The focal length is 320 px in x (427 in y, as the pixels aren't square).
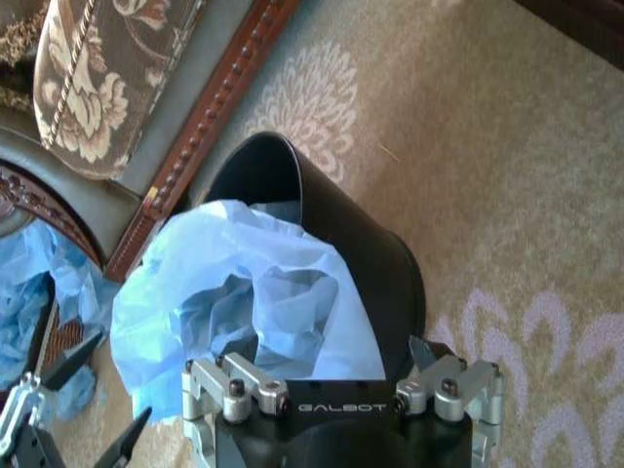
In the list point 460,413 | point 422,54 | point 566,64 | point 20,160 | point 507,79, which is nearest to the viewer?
point 460,413

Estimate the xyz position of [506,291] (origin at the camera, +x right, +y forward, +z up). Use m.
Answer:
(0.240, 0.395, -0.048)

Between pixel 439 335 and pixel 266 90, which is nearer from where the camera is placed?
pixel 439 335

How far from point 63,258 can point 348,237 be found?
49.83 inches

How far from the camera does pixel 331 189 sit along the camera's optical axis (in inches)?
13.68

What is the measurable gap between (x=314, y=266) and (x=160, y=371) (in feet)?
0.649

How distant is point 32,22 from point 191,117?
35.2cm

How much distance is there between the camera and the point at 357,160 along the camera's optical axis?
2.037 ft

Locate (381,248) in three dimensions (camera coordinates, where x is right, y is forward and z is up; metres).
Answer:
(0.084, 0.403, -0.008)

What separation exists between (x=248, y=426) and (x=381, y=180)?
49.4 centimetres

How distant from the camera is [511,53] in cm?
46.7

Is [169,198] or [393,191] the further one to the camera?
[169,198]

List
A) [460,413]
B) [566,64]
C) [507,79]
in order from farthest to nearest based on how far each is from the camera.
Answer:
[507,79] → [566,64] → [460,413]

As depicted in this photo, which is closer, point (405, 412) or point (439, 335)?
point (405, 412)

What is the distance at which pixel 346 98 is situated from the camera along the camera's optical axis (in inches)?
27.10

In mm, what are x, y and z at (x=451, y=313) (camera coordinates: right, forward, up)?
(187, 432, -75)

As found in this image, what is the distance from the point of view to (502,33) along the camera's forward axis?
484 millimetres

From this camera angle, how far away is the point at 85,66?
0.649 meters

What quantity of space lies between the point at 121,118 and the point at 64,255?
716 mm

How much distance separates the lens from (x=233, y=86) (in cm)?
82.8

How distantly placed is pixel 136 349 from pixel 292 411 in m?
0.261

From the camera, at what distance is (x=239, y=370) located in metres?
0.146

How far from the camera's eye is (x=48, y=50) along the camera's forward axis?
2.138ft
